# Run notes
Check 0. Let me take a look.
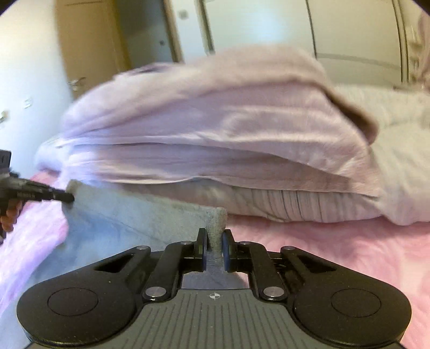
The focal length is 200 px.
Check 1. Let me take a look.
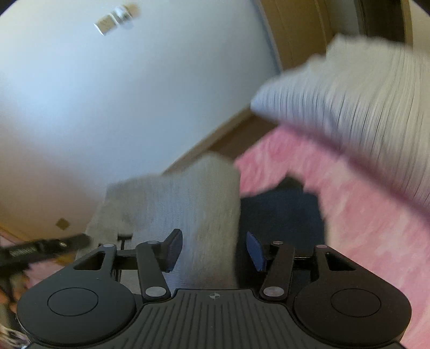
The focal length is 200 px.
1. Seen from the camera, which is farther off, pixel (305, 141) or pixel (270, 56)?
pixel (270, 56)
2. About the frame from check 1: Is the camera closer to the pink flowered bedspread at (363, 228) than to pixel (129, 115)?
yep
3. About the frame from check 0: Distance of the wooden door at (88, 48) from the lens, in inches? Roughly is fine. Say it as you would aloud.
fifty-four inches
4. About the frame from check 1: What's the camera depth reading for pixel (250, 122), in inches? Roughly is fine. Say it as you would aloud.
fifty-nine inches
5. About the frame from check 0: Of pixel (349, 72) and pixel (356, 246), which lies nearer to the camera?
pixel (356, 246)
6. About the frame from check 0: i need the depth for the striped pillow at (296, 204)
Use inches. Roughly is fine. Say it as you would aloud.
eleven inches
